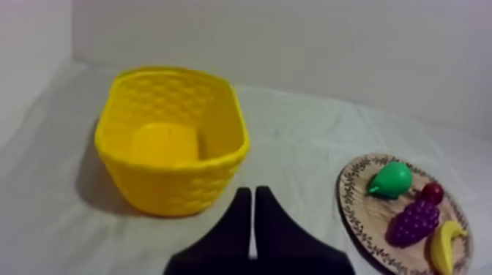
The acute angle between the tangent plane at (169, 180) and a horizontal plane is 82 deg.
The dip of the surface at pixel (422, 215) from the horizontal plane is 13 deg.
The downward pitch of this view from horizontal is 37 deg.
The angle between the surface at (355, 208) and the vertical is 84 deg.
